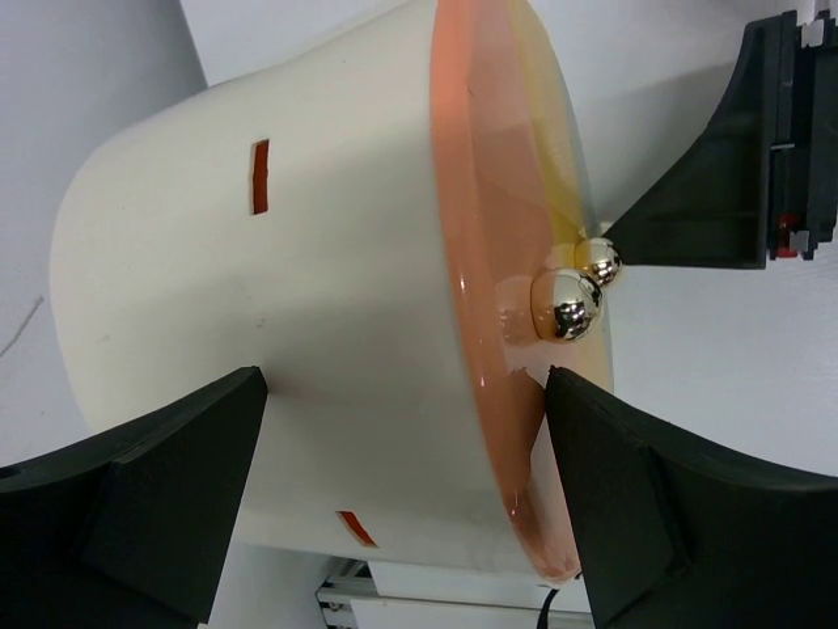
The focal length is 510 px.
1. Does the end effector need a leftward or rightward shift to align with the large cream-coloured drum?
left
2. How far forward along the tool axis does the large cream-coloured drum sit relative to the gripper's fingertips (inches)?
0.7
